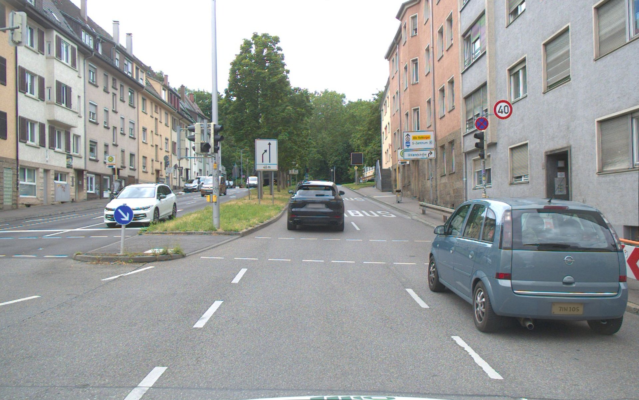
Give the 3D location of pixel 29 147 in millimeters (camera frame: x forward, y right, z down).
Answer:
(33809, -18579, -2979)

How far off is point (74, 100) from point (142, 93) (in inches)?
707

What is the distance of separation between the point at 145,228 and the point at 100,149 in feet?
105

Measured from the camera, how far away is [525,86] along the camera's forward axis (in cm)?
1843

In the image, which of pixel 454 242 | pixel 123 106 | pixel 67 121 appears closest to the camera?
pixel 454 242

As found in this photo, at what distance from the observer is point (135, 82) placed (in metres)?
52.8

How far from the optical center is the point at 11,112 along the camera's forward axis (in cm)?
3182

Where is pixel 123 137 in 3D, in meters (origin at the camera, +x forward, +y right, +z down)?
(50.76, -18.99, -5.36)

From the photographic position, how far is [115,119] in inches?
1920

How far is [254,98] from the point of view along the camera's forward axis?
32.7 metres

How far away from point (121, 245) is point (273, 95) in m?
22.0

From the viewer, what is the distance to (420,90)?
3465cm

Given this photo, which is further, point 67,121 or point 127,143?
point 127,143

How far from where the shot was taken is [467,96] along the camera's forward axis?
24249 millimetres

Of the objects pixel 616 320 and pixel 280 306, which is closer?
pixel 616 320

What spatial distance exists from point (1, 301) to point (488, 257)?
6583 mm

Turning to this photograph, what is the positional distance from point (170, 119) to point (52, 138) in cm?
3166

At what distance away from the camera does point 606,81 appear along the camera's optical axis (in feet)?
42.5

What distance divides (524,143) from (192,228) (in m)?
11.2

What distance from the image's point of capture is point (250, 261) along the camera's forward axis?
1163cm

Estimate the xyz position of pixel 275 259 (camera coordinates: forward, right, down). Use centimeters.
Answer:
(1206, -111, 134)

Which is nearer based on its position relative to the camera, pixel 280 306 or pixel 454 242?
pixel 280 306

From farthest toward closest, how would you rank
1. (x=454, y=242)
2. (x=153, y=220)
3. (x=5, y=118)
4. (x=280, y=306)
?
(x=5, y=118) → (x=153, y=220) → (x=454, y=242) → (x=280, y=306)
